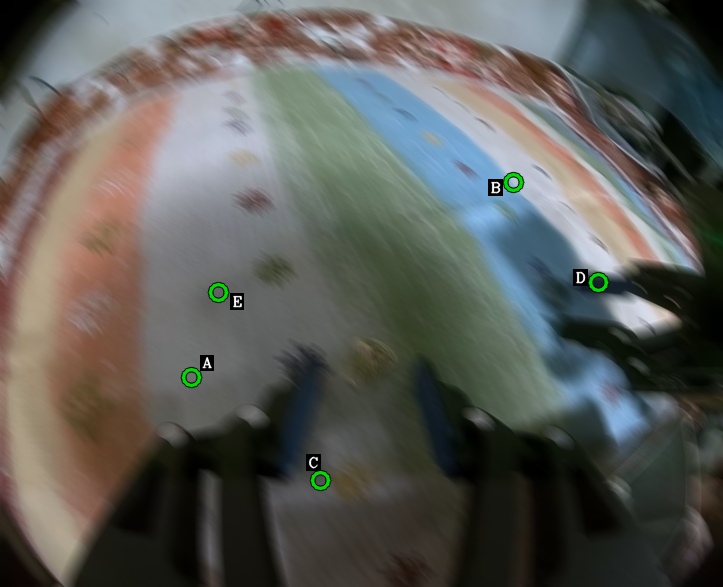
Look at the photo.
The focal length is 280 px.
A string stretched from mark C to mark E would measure 10.9 centimeters.
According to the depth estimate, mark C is 10.0 centimeters from the camera.
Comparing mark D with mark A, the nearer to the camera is mark A.
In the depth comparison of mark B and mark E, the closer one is mark E.
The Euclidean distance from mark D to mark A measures 28.8 centimeters.
